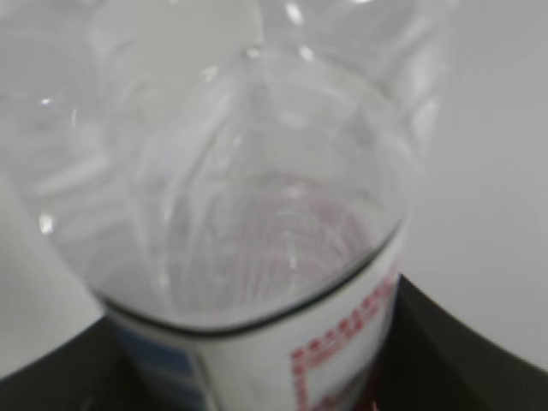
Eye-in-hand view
> How far back from the lens is the point at (3, 275)?
A: 11.4 cm
B: 40.2 cm
C: 21.4 cm
D: 75.7 cm
C
> What distance separates the point at (2, 198) from the camera?
A: 22.1 cm
B: 14.7 cm
C: 9.8 cm
A
> How far off is the point at (6, 294) from whoever took this picture?
A: 21.4 cm
B: 12.1 cm
C: 6.8 cm
A
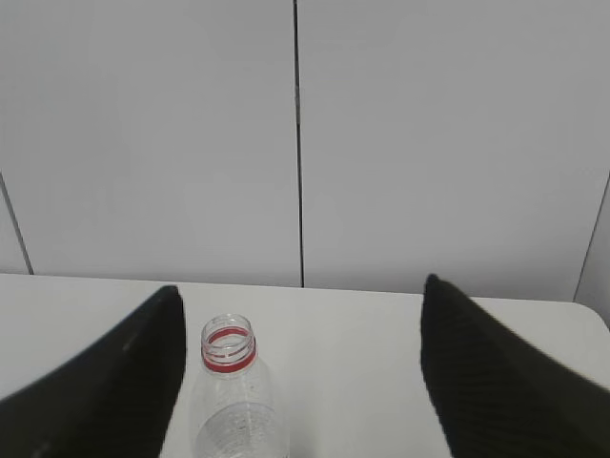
> How far back from the lens is the bottle located at (233, 402)?
A: 27.4 cm
B: 17.9 cm
C: 11.6 cm
A
> What distance separates the point at (25, 54) from the camera?
A: 55.9 cm
B: 37.6 cm
A
> How far off is the point at (58, 336) from whoever took this picture?
A: 37.1 cm
B: 23.8 cm
C: 90.5 cm
D: 58.0 cm
D
